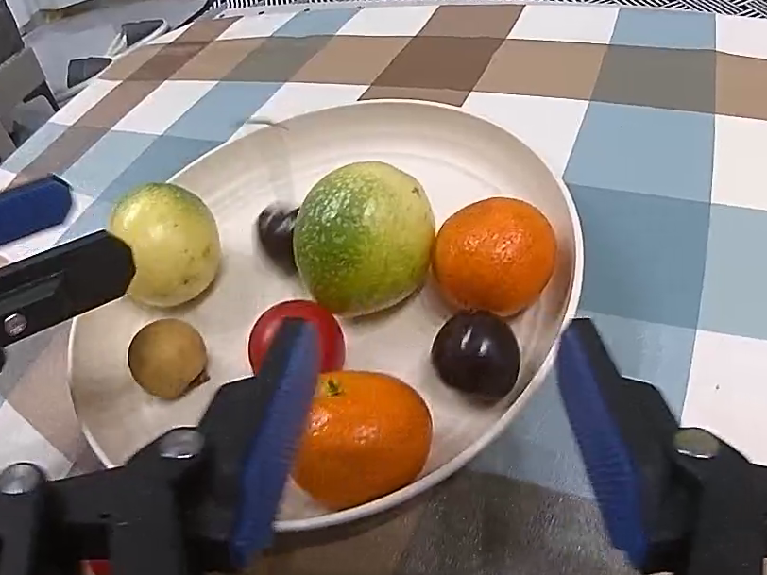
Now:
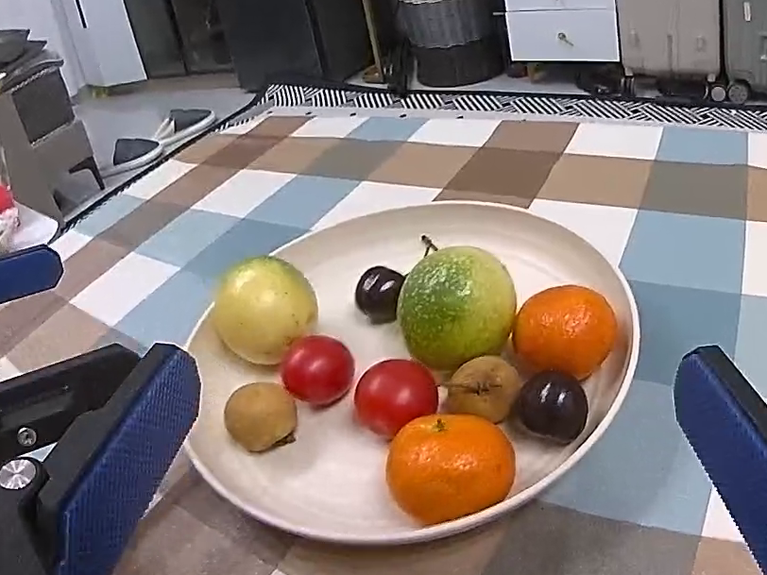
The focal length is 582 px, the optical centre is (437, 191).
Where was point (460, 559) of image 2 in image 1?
[380, 540]
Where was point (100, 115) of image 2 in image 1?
[55, 38]
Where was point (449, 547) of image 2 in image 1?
[362, 532]
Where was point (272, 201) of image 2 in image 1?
[191, 113]
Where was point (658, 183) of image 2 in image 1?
[613, 70]
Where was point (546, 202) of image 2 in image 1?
[484, 95]
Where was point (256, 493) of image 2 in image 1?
hidden
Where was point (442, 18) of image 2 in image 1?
out of view
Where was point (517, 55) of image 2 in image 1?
out of view
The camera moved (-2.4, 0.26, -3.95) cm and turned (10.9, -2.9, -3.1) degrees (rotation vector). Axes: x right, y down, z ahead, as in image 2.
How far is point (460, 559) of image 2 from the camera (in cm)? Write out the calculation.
Match in image 1: (380, 540)
Lens distortion: too large to triangulate
Estimated depth ~ 16.3 cm
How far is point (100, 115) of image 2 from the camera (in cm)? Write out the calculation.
Match in image 1: (55, 38)
Lens distortion: too large to triangulate
Estimated depth ~ 269.3 cm
